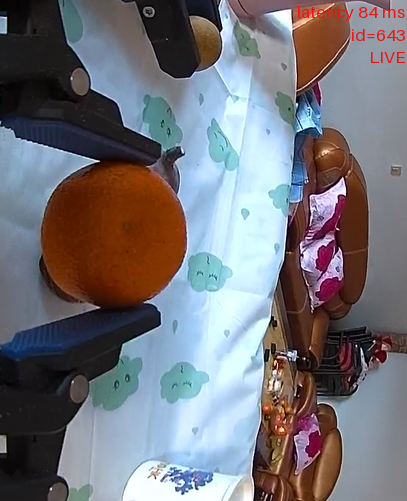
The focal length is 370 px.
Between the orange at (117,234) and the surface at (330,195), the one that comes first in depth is the orange at (117,234).
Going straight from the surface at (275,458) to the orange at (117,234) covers 105.4 inches.
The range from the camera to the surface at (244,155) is 17.6 inches.
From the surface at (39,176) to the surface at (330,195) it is 99.5 inches.
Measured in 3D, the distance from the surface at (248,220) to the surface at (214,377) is 7.3 inches.
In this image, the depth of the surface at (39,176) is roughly 8.0 inches.
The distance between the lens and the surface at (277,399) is 76.8 inches.
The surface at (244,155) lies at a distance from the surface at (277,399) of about 71.7 inches.
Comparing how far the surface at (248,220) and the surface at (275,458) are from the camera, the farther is the surface at (275,458).
